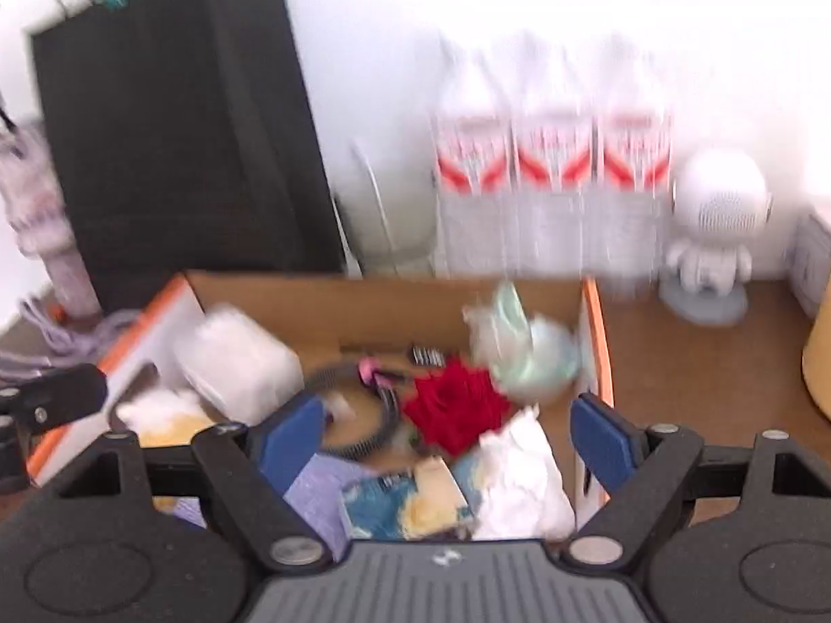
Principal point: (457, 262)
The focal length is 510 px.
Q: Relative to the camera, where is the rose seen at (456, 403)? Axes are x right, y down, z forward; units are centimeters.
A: (0.4, 7.2, 29.3)
